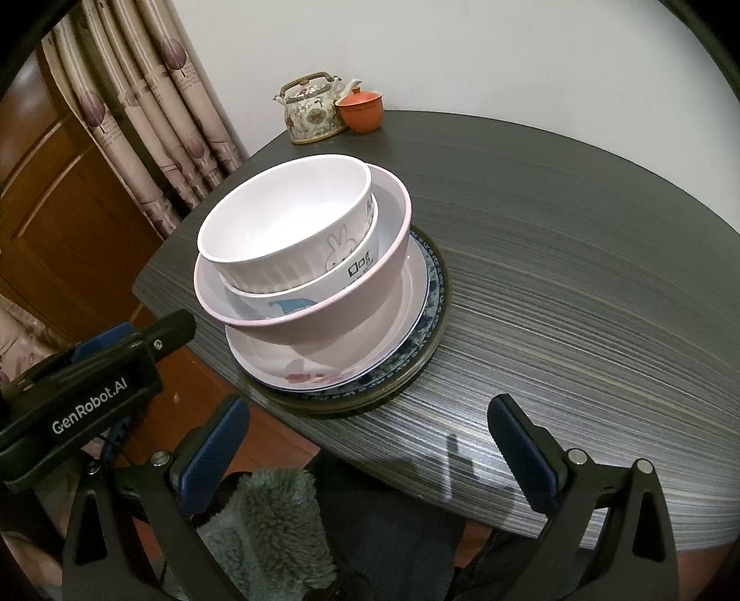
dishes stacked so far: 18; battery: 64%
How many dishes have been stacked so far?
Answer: 18 dishes have been stacked so far.
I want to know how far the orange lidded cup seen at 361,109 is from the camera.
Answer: 15.8 inches
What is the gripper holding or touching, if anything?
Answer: The gripper isn't holding or touching anything.
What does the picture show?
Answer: A gripper is in front of a dark wood-grain table with stacked bowls and plates, and a teapot and a small orange-red pot near the wall.
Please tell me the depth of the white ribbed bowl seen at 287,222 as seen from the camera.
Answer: 6.7 inches
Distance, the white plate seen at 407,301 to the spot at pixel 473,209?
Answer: 6.3 inches
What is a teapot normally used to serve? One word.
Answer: Tea
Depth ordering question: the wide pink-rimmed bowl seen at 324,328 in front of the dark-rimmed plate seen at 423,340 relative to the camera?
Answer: yes
